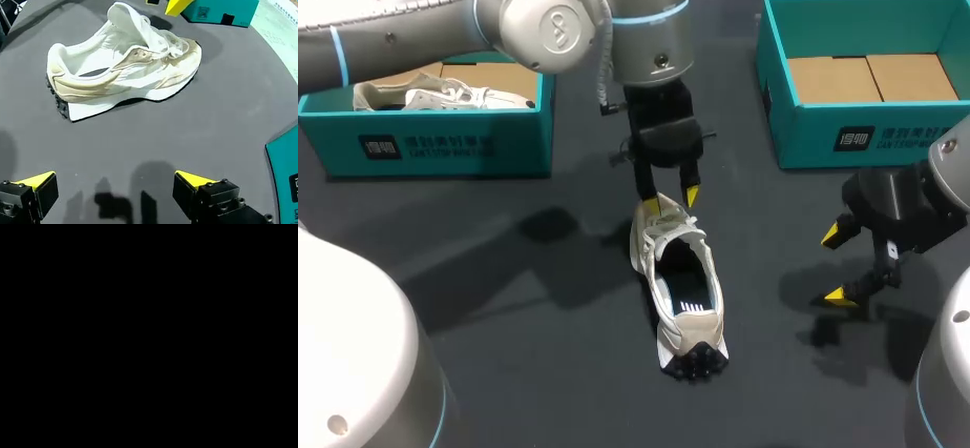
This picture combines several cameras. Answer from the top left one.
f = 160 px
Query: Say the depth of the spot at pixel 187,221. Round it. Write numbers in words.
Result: twenty centimetres
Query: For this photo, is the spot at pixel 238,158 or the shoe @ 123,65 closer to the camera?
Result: the shoe @ 123,65
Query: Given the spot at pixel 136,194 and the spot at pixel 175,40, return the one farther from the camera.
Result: the spot at pixel 175,40
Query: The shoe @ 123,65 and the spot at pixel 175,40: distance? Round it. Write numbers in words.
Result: twelve centimetres
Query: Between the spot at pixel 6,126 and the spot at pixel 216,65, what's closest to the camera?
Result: the spot at pixel 6,126
